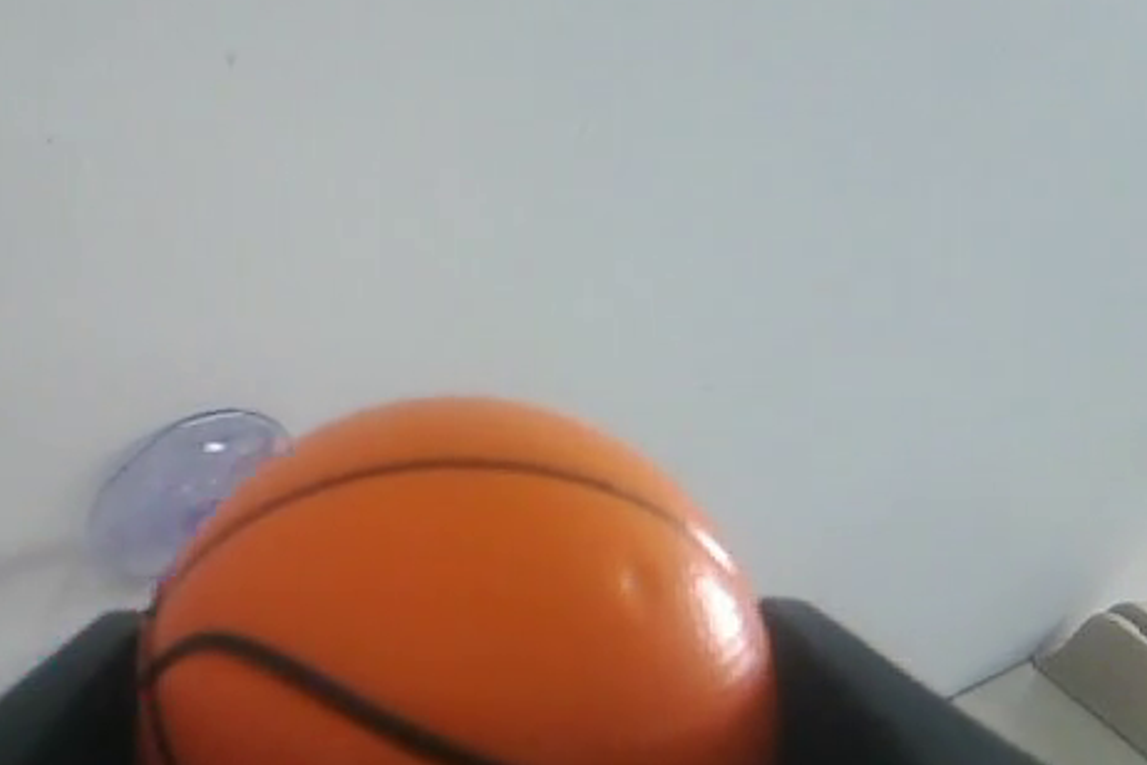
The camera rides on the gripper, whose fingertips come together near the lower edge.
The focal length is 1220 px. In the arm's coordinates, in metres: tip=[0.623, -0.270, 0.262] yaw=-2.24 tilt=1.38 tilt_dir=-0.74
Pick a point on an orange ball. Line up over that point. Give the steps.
Orange ball: pixel (455, 726)
Where the gripper would land: (466, 747)
Gap right in the image ≈ -0.008 m
Gap up in the image ≈ -0.016 m
Image right, in the arm's axes = (cos(yaw), sin(yaw)) = (cos(-2.24), sin(-2.24)) = (-0.620, -0.784)
Image up, in the arm's axes = (-sin(yaw), cos(yaw)) = (0.784, -0.620)
Move = gap right * image right + gap up * image up = -0.008 * (-0.620, -0.784) + (-0.016) * (0.784, -0.620) = (-0.008, 0.016) m
Target = tip + move = (0.623, -0.270) + (-0.008, 0.016) = (0.615, -0.254) m
Length of the move = sqrt((-0.008)^2 + 0.016^2) = 0.018 m
Lined up before moving (within 0.02 m)? 0.018 < 0.02, so yes
